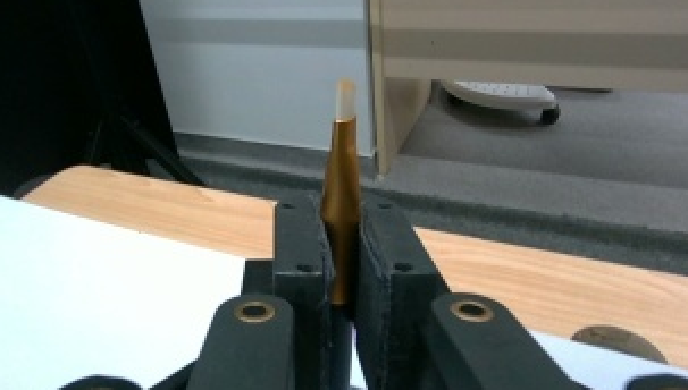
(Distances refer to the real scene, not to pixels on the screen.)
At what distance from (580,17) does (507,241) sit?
1.750 feet

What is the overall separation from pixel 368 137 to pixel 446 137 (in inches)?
14.59

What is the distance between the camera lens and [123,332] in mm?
309

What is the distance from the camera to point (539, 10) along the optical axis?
116.5cm

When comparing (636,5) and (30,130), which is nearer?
(636,5)

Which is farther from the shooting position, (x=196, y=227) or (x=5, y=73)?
(x=5, y=73)

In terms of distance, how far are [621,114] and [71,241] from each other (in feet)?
5.913

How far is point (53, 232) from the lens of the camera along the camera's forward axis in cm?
40.6

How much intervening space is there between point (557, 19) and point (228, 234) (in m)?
1.033

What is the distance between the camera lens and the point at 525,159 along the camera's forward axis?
1.568 m

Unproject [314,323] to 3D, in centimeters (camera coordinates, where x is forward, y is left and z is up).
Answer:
(8.0, 0.5, -2.1)

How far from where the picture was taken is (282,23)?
1344mm

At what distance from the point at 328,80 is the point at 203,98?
448mm

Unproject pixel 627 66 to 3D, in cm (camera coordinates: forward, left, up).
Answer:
(116.9, -62.4, 28.4)

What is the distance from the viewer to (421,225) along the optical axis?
52.86 inches

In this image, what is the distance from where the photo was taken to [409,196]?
4.775ft

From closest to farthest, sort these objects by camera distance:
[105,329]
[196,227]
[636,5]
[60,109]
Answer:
[105,329] < [196,227] < [636,5] < [60,109]

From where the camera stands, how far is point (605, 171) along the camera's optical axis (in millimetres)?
1488

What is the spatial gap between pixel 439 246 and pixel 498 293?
0.197 ft

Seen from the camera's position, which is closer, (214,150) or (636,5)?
(636,5)

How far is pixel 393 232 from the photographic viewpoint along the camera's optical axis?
0.305 feet

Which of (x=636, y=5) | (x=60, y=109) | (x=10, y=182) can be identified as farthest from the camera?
(x=60, y=109)

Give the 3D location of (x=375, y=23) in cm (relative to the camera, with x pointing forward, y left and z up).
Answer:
(128.0, -7.7, 43.7)
